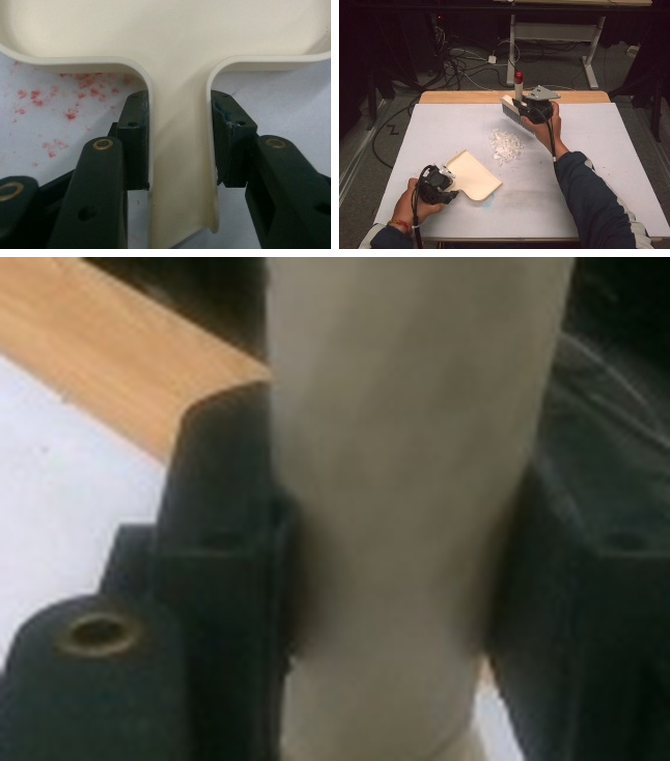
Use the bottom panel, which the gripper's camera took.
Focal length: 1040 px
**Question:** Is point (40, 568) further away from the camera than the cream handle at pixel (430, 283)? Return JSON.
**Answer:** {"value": true}

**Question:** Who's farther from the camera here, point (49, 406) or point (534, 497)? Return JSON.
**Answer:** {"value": "point (49, 406)"}

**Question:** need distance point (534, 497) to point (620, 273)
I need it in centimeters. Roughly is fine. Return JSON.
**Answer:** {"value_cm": 185}

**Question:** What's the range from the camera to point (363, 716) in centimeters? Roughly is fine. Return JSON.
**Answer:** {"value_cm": 10}

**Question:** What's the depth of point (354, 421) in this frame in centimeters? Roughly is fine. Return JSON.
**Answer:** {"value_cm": 8}

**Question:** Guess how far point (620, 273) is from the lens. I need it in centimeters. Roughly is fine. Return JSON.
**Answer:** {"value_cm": 182}

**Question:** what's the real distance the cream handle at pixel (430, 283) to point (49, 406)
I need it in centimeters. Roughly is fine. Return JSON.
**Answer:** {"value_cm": 30}

